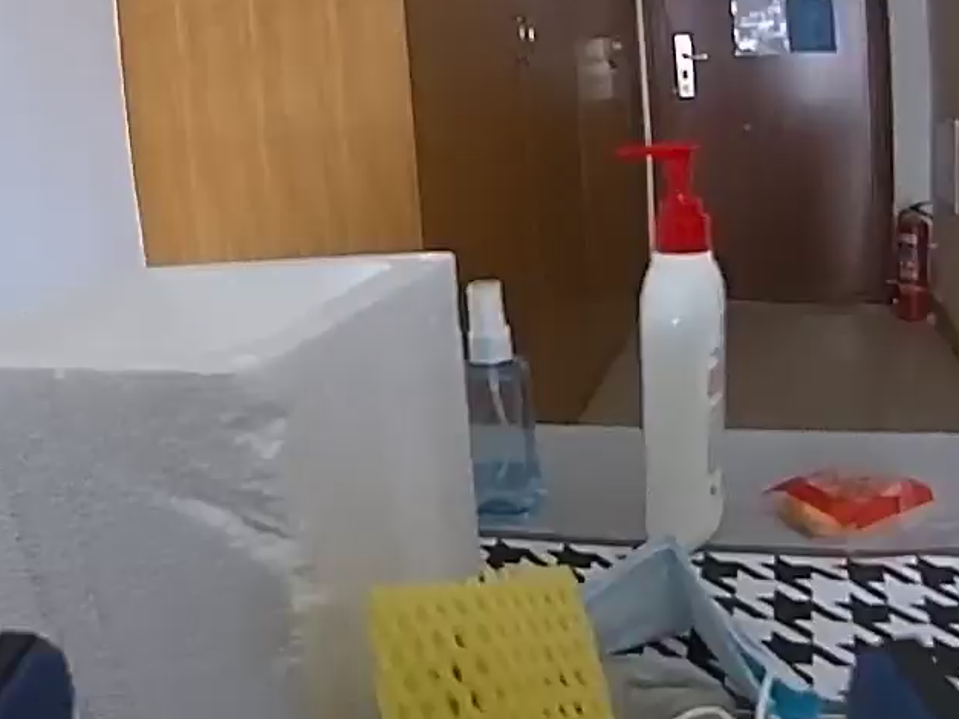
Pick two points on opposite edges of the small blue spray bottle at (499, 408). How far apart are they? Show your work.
True size ≈ 13.1 cm
Edge pixels: (484, 280), (512, 517)
Apparent size = √((512 − 484)² + (517 − 280)²) = 239 px
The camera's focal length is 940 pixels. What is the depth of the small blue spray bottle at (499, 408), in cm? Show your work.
Distance from the camera = focal length × true size / apparent size = 940 × 13.1 / 239 = 51.5 cm
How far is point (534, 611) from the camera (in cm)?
27.8
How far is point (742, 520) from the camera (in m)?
0.479
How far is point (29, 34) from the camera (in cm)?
140.6
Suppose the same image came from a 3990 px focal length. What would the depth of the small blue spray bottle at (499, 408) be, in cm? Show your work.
Distance from the camera = focal length × true size / apparent size = 3990 × 13.1 / 239 = 218.7 cm
